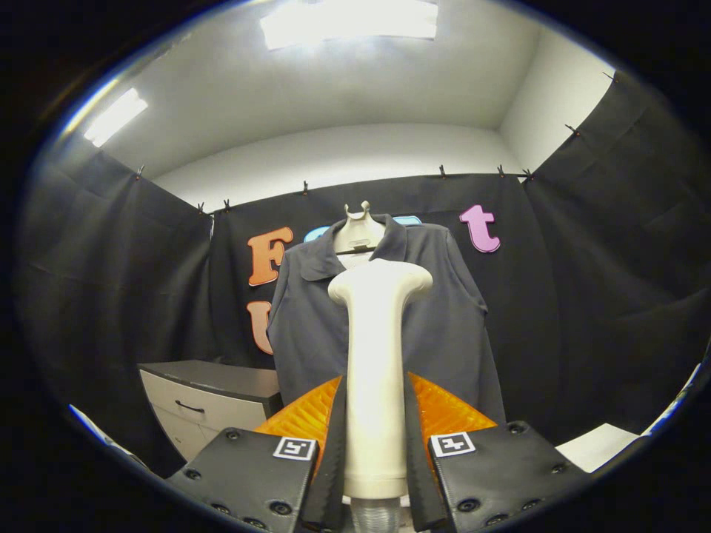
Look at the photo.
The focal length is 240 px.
Question: Is the separation between the surface at column 535, row 296 and the camera under 430 millimeters?
Answer: no

Question: Please report the distance between the lens and the surface at column 256, row 206. [mm] Number only.
Answer: 1463

Question: distance from camera to the surface at column 435, row 395? [mm] Number only.
Answer: 101

Question: Give me the depth of the surface at column 189, row 316. [mm] Number only.
Answer: 1109

